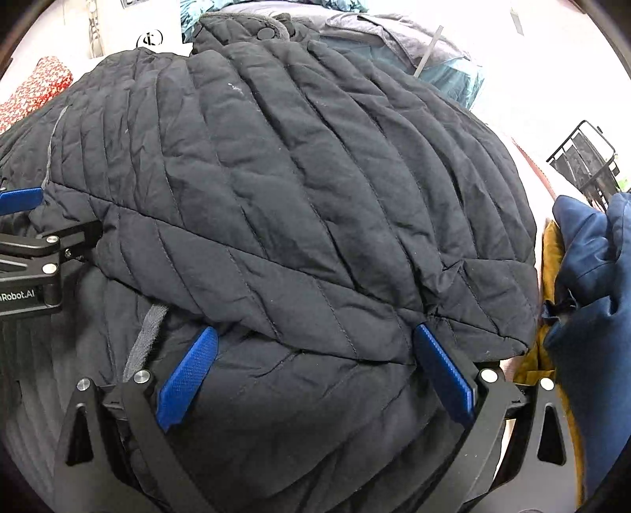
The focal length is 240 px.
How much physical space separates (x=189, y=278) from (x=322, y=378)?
0.233 ft

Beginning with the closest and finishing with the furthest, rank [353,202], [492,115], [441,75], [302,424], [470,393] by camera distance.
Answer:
[470,393]
[302,424]
[353,202]
[441,75]
[492,115]

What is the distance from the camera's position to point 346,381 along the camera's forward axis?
0.313 ft

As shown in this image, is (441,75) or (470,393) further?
(441,75)

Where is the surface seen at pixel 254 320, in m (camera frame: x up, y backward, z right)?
(-0.025, -0.094, -0.024)

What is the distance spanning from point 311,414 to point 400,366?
4.6 cm

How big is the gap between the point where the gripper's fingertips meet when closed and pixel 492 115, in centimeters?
150.3

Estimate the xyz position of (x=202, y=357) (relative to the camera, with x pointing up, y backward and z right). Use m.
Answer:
(-0.041, -0.087, -0.047)

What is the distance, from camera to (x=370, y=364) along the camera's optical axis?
3.96 inches

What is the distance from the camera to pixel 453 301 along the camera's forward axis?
0.11 meters

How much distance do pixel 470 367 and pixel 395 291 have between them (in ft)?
0.16

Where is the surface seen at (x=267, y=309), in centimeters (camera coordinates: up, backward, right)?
(-2.1, -9.6, -1.9)

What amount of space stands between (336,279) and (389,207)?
4.1cm

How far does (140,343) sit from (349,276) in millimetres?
104

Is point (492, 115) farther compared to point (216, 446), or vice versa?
point (492, 115)

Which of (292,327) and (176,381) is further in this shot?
(292,327)

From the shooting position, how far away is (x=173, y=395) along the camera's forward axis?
6.3 centimetres

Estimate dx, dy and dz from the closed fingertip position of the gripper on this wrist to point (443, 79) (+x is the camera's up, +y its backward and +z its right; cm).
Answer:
(61.3, -41.2, 41.2)

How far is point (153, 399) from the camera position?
0.06m

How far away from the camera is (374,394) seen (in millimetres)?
93

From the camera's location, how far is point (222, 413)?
8.1cm

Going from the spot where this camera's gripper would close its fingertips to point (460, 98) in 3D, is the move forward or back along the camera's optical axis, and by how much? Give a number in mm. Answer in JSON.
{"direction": "forward", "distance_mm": 485}

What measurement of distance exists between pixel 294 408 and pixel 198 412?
0.134 ft

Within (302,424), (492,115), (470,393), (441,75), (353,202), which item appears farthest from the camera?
(492,115)

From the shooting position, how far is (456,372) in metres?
0.07

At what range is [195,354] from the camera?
0.270ft

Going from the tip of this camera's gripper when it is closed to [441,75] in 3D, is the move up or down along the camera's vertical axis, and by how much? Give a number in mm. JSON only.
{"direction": "up", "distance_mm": 617}
